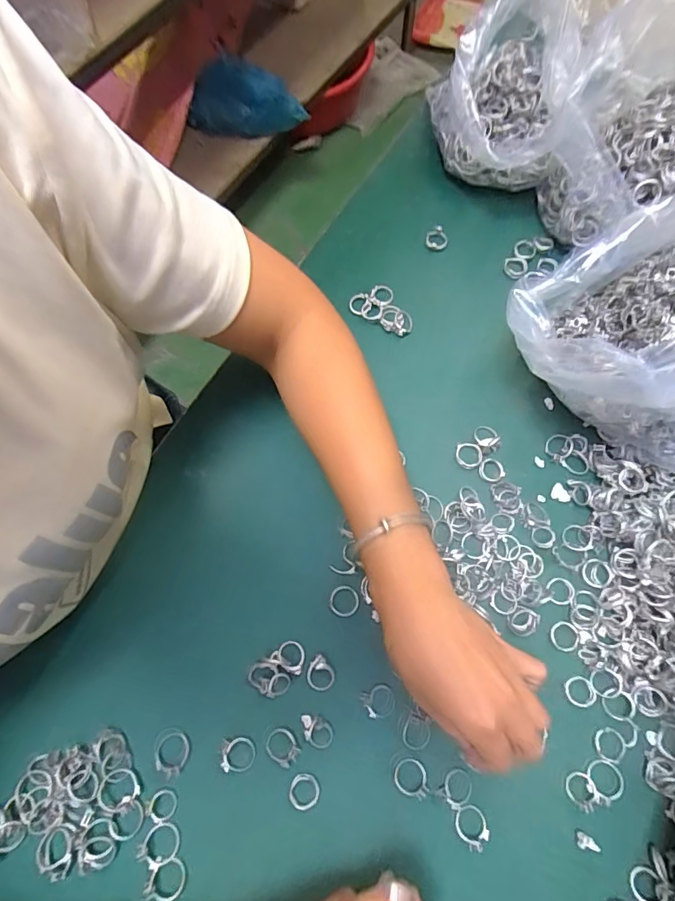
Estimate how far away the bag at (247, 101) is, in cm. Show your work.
Edge pixels: (187, 113), (308, 113)
Actual size ~ 29.1 cm
Size in pixels = 308 - 187 = 121 px
Focal length ~ 470 px
Depth = focal length * actual size / size in pixels = 470 * 29.1 / 121 = 113.0 cm
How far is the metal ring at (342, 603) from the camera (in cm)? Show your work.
Edge pixels: (344, 585), (344, 618)
Actual size ~ 2.5 cm
Size in pixels = 618 - 585 = 33 px
Depth = focal length * actual size / size in pixels = 470 * 2.5 / 33 = 35.6 cm
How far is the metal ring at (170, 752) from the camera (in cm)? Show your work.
Edge pixels: (169, 730), (169, 780)
Actual size ~ 3.4 cm
Size in pixels = 780 - 730 = 50 px
Depth = focal length * actual size / size in pixels = 470 * 3.4 / 50 = 32.0 cm
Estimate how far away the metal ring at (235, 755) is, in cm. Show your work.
Edge pixels: (237, 736), (237, 773)
Actual size ~ 2.5 cm
Size in pixels = 773 - 736 = 37 px
Depth = focal length * actual size / size in pixels = 470 * 2.5 / 37 = 31.8 cm
